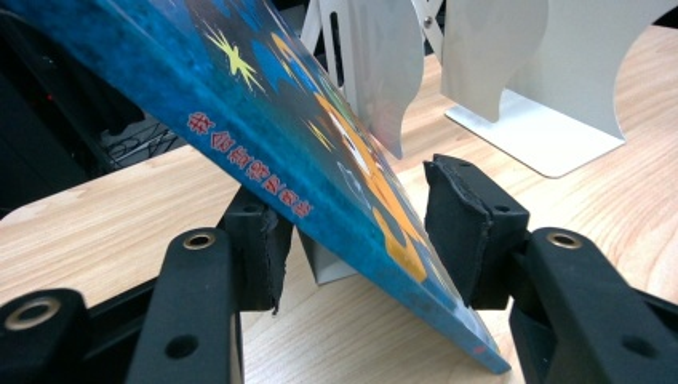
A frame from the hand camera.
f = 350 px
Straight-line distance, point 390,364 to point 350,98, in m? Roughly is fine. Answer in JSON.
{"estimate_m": 0.22}
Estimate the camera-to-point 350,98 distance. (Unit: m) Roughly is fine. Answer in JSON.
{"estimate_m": 0.32}
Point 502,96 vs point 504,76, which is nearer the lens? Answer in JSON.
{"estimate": "point 504,76"}
